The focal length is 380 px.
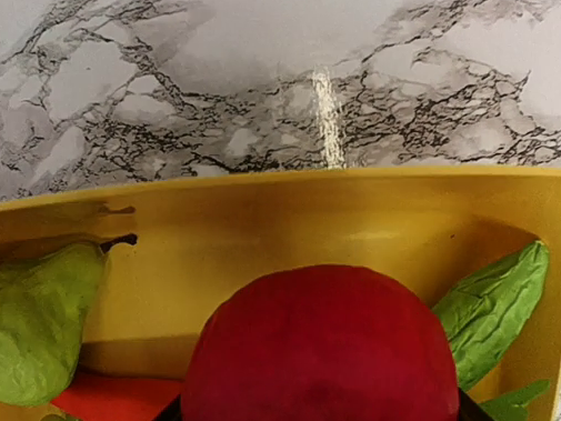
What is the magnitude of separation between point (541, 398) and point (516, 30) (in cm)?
19.8

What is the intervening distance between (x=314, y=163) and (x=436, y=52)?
8.8cm

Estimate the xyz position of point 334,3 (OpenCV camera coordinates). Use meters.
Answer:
(0.026, -0.108, 0.174)

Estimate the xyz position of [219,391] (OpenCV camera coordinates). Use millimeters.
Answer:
(-13, 37, 71)

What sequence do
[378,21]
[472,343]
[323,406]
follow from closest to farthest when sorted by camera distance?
[323,406]
[472,343]
[378,21]

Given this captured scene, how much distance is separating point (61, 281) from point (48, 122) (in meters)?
0.09

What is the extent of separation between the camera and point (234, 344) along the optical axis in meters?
0.07

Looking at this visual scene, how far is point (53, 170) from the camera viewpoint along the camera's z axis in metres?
0.18

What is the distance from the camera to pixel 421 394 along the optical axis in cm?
6.7

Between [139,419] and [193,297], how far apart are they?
66 mm

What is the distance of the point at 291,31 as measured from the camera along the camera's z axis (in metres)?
0.17

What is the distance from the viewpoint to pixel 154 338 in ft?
0.59

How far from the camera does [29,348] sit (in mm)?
127

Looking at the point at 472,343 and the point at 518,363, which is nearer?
the point at 472,343

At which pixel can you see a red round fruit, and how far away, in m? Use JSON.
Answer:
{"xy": [322, 376], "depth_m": 0.067}

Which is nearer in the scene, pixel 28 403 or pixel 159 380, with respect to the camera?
pixel 28 403

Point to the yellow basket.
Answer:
(288, 208)

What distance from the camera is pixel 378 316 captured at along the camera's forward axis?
0.246 ft

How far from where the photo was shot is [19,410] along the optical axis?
168mm
